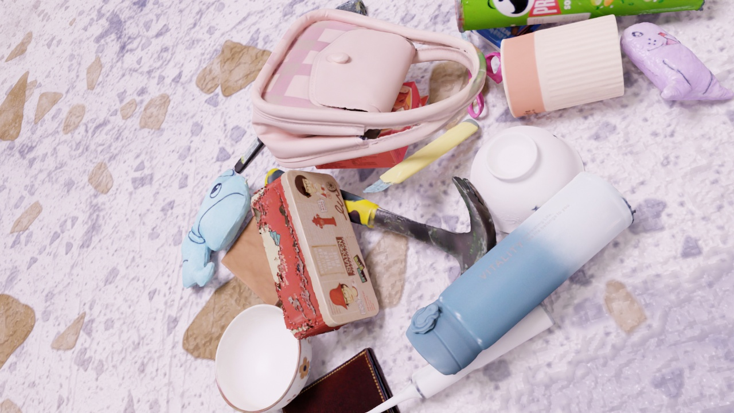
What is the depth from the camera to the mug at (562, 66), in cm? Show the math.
Opposite edges: (502, 80), (621, 54)
Physical span across the view ≈ 12.5 cm
Apparent span = √((621 - 502)² + (80 - 54)²) = 122 px
Focal length ≈ 530 px
Depth = focal length · physical span / apparent span = 530 · 12.5 / 122 = 54.3 cm
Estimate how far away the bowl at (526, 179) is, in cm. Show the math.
Opposite edges: (494, 224), (578, 153)
Physical span across the view ≈ 10.9 cm
Apparent span = √((578 - 494)² + (224 - 153)²) = 110 px
Depth = focal length · physical span / apparent span = 530 · 10.9 / 110 = 52.5 cm
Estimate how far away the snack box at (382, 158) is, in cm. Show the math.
Opposite edges: (320, 169), (413, 81)
Physical span across the view ≈ 15.1 cm
Apparent span = √((413 - 320)² + (169 - 81)²) = 128 px
Depth = focal length · physical span / apparent span = 530 · 15.1 / 128 = 62.5 cm
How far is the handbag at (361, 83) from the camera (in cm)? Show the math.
Opposite edges: (251, 99), (483, 56)
Physical span across the view ≈ 25.1 cm
Apparent span = √((483 - 251)² + (99 - 56)²) = 236 px
Depth = focal length · physical span / apparent span = 530 · 25.1 / 236 = 56.4 cm
